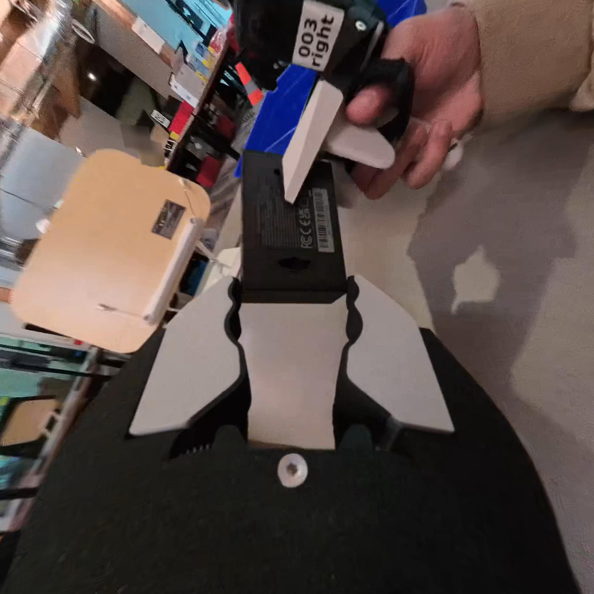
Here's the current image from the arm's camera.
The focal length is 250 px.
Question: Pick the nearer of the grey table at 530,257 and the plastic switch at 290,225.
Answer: The plastic switch is closer to the camera.

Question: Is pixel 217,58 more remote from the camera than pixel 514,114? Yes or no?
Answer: Yes.

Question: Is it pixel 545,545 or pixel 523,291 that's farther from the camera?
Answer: Pixel 523,291 is further.

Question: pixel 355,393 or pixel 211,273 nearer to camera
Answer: Pixel 355,393 is nearer the lens.

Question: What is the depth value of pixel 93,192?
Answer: 45cm, roughly.

